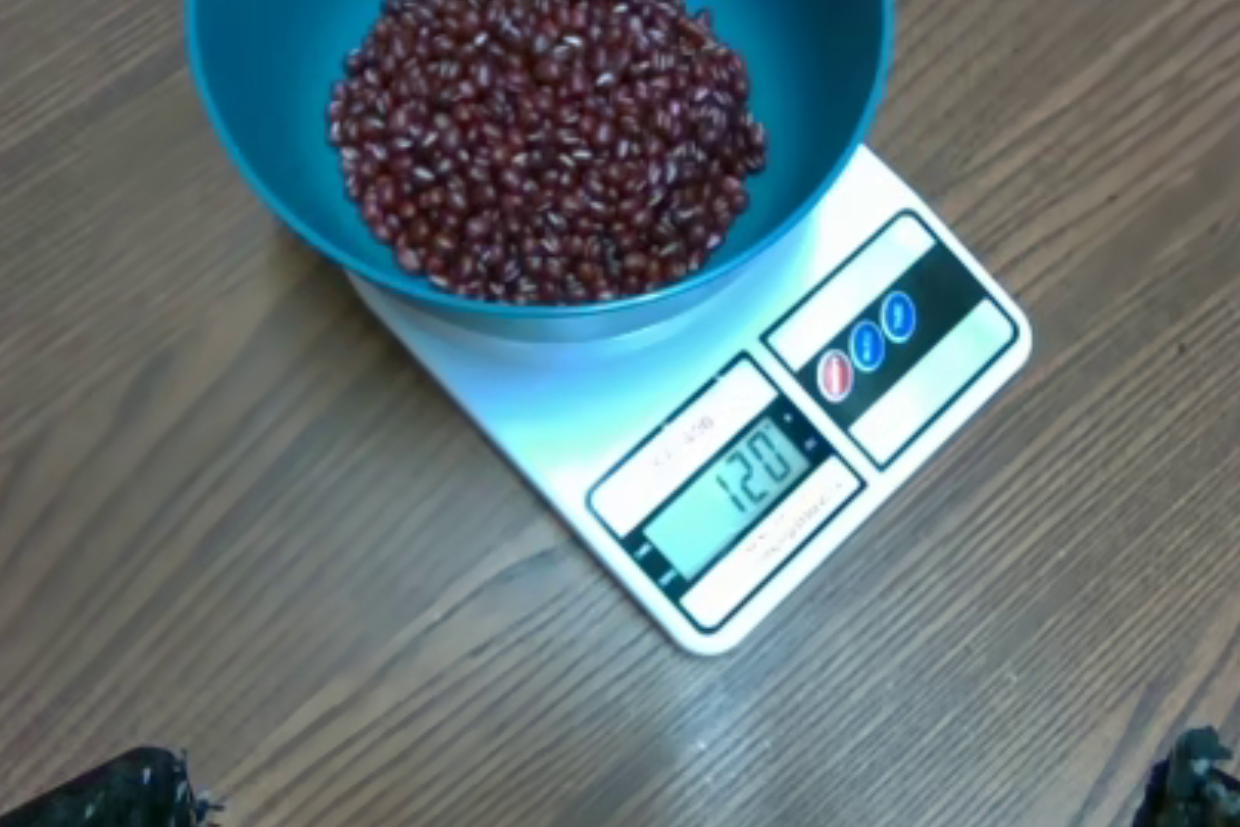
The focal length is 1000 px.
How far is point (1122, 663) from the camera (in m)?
0.308
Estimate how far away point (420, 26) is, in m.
0.287
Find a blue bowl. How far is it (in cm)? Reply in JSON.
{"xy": [534, 93], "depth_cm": 27.9}
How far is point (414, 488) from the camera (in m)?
0.306
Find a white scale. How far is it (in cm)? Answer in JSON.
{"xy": [779, 445], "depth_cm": 29.9}
